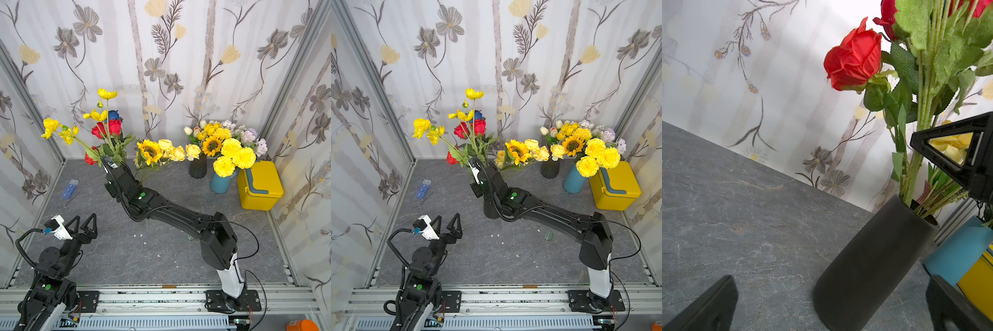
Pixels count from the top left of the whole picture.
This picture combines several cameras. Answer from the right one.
(1) What's the physical length of the black vase located at (871, 268) in inches?
Solution: The length of the black vase located at (871, 268) is about 8.0 in.
